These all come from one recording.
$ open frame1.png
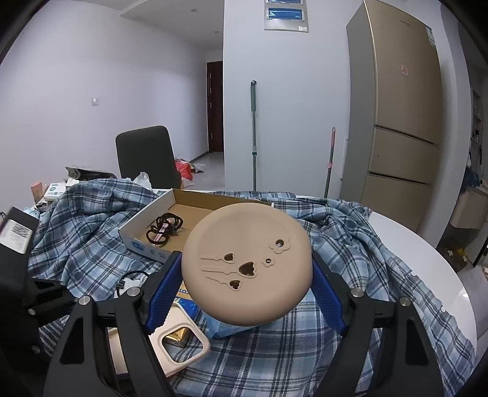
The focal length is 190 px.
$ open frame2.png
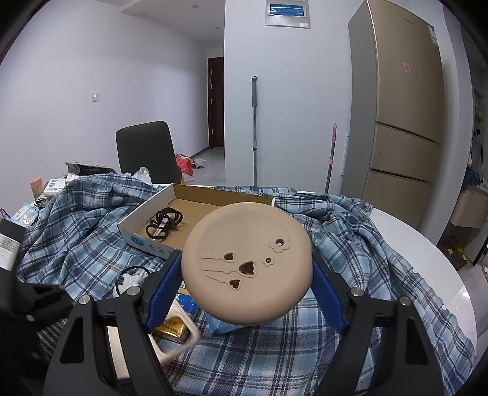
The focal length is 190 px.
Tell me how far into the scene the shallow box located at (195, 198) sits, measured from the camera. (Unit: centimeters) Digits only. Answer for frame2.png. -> 42.5
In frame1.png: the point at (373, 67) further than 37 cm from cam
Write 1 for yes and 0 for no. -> 1
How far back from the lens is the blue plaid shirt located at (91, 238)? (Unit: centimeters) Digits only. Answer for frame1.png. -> 29.9
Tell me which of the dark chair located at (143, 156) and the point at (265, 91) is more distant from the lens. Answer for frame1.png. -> point at (265, 91)
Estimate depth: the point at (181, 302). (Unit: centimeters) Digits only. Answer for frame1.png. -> 19.6
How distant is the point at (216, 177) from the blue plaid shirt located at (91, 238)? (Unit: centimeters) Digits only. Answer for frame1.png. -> 258.7
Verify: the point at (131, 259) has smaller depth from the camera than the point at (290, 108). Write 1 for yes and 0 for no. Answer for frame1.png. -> 1
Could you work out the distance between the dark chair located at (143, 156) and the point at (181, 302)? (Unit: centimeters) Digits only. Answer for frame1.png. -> 104.6
